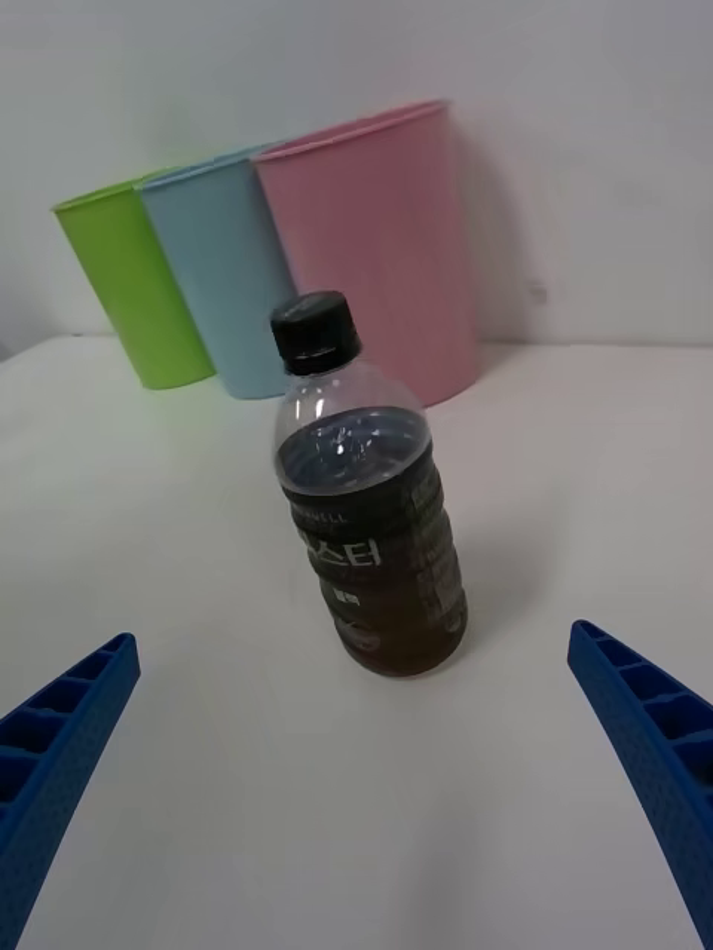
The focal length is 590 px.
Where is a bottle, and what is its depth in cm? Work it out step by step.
Location: (355, 463)
Endpoints: (291, 507), (432, 460)
Span in the image = sqrt((432 - 291)^2 + (507 - 460)^2) = 149 px
True span ≈ 6.2 cm
Depth = focal length * true span / span in the image = 590 * 6.2 / 149 = 24.6 cm
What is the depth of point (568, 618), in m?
0.297
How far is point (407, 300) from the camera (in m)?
0.467
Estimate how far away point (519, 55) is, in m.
0.441
